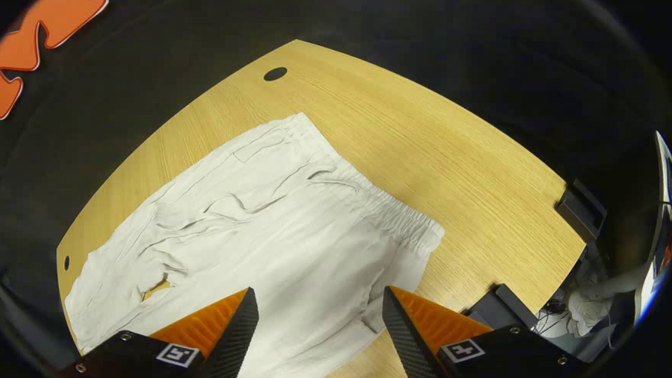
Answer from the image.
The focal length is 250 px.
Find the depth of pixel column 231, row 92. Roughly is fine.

49 cm.

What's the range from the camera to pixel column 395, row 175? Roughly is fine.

30 cm.

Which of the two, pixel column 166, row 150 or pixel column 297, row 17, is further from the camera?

Pixel column 297, row 17.

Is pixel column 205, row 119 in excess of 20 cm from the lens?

Yes.

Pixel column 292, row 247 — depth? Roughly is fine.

26 cm.

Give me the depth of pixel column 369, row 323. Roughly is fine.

20 cm.

